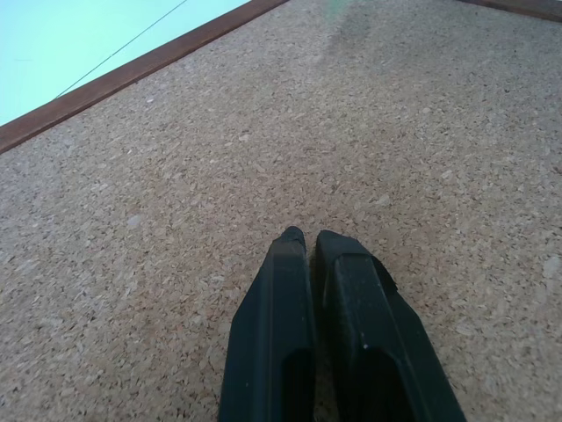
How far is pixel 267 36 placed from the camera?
0.620 feet

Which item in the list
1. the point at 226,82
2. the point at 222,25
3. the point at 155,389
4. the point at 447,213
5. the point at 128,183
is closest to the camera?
the point at 155,389

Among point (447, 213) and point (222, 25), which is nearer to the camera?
point (447, 213)

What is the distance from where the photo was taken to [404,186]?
0.377 ft

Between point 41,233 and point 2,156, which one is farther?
point 2,156

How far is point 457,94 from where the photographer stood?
0.465 ft

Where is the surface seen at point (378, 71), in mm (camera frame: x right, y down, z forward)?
(44, -66, 157)

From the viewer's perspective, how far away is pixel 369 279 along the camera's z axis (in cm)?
7.3

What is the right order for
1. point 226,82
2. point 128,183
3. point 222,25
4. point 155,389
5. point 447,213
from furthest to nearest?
point 222,25 > point 226,82 > point 128,183 > point 447,213 > point 155,389

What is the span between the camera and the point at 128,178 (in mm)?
131

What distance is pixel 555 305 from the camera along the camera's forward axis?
0.087 m

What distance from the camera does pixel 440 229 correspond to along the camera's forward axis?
0.104 metres

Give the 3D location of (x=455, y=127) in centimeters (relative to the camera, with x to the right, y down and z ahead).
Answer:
(6.6, -3.3, 13.0)

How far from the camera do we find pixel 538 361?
7.9cm

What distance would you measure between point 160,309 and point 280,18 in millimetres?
179

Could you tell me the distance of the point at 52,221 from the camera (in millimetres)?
121

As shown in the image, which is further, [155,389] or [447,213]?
[447,213]

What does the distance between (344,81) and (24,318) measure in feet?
0.487

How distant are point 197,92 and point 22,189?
8.3 centimetres

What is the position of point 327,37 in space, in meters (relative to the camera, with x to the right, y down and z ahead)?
(0.024, -0.094, 0.181)

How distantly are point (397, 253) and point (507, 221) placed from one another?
0.036 meters

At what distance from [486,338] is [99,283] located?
10.8 cm

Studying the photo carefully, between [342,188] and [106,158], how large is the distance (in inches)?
3.75
